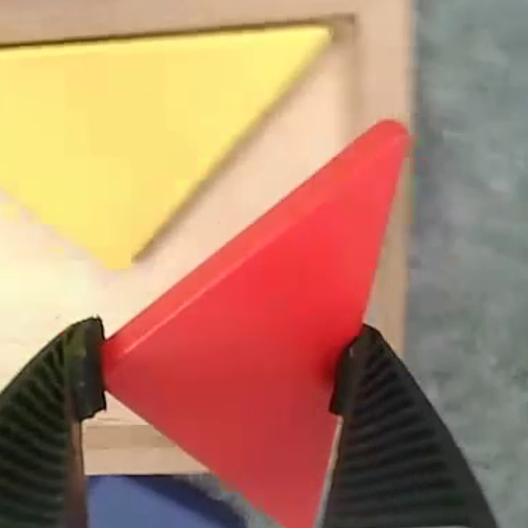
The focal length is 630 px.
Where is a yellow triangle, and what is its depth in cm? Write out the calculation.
Pixel: (96, 121)
Endpoints: (83, 42), (99, 260)
Size in pixels = √((99 - 83)² + (260 - 42)²) = 219 px
Actual size ≈ 4.9 cm
Distance from the camera = focal length × actual size / size in pixels = 630 × 4.9 / 219 = 14.1 cm
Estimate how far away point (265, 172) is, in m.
0.144
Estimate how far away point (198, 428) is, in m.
0.132
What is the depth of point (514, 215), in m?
0.152
